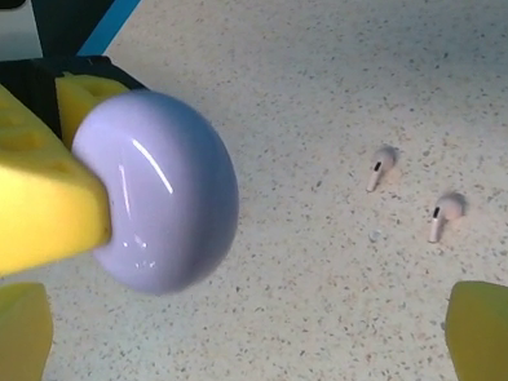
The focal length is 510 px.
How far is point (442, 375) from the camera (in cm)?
29.7
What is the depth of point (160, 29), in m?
0.630
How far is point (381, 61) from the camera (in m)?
0.427
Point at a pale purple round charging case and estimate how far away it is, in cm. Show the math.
Position in the image: (162, 162)
Endpoints: (139, 91), (180, 288)
Span in the image = √((180 - 139)² + (288 - 91)²) = 201 px
Physical span ≈ 4.7 cm
Distance = focal length × physical span / span in the image = 510 × 4.7 / 201 = 11.9 cm
